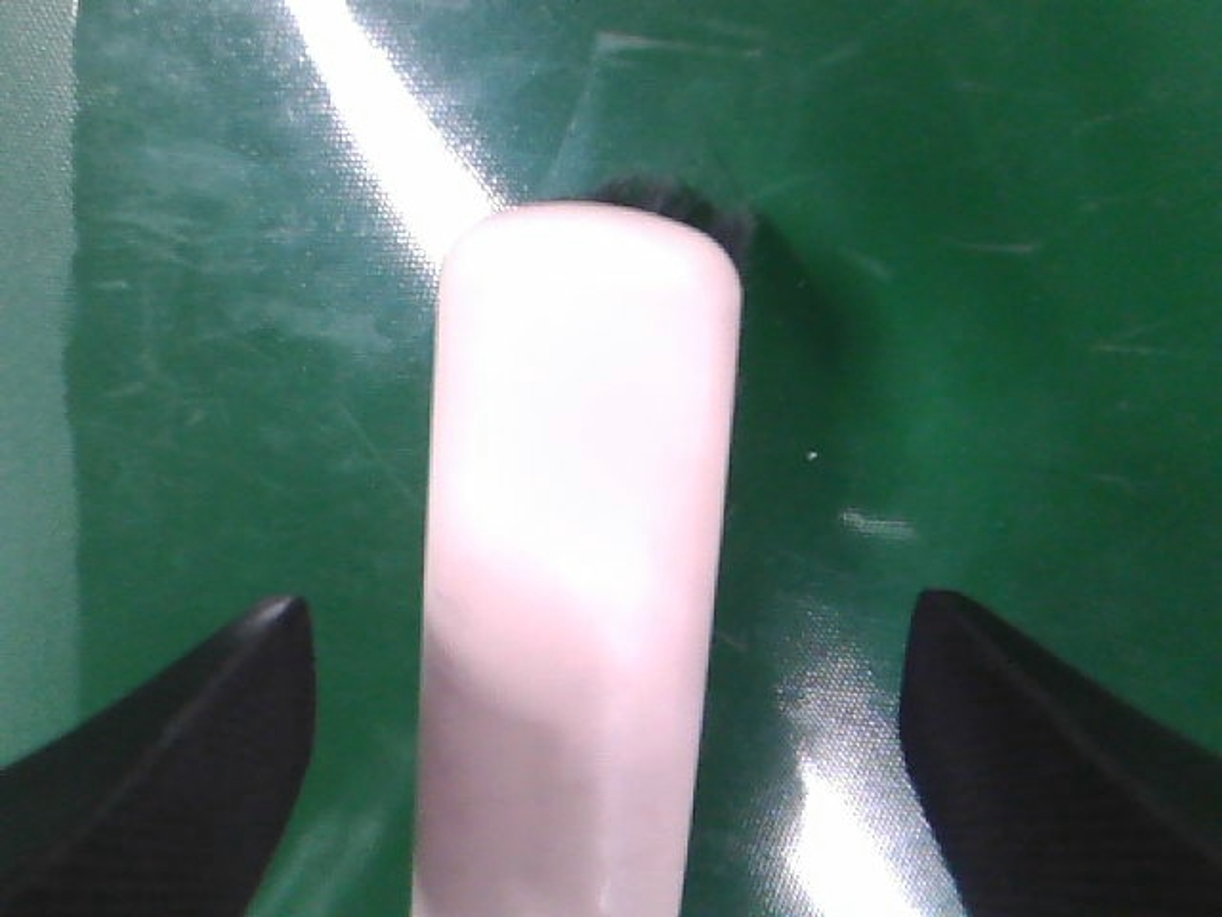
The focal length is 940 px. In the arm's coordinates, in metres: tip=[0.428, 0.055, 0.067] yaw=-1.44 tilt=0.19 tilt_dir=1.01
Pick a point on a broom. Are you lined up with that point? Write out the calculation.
Broom: at (583, 572)
Where the gripper would land: (608, 664)
Offset right in the image ~ -0.003 m
Offset up in the image ~ 0.013 m
Image right, in the arm's axes = (cos(yaw), sin(yaw)) = (cos(-1.44), sin(-1.44)) = (0.130, -0.991)
Image up, in the arm's axes = (-sin(yaw), cos(yaw)) = (0.991, 0.130)
Move = offset right * image right + offset up * image up = -0.003 * (0.130, -0.991) + 0.013 * (0.991, 0.130) = (0.012, 0.005) m
New position = tip + move = (0.428, 0.055) + (0.012, 0.005) = (0.440, 0.060) m
Distance to move = sqrt(0.012**2 + 0.005**2) = 0.013 m
Lined up (within 0.02 m)? 0.013 < 0.02, so yes
